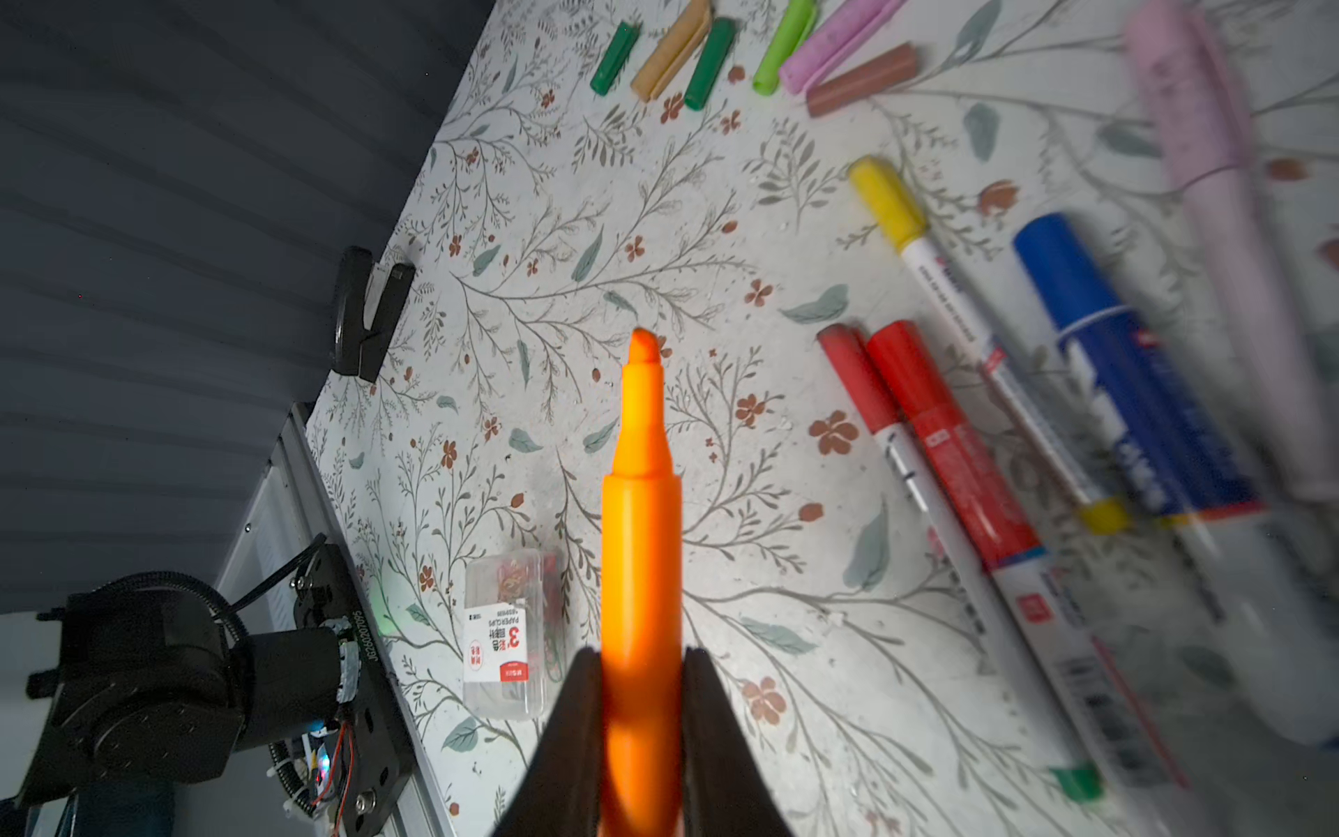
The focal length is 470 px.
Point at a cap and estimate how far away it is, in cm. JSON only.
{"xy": [839, 338], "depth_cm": 17.3}
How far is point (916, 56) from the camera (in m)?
0.19
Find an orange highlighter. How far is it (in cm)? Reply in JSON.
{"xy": [644, 492], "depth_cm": 8.3}
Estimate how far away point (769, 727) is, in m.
0.17
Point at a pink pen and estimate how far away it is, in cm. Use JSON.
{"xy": [1201, 120], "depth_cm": 13.0}
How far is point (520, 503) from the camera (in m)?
0.27
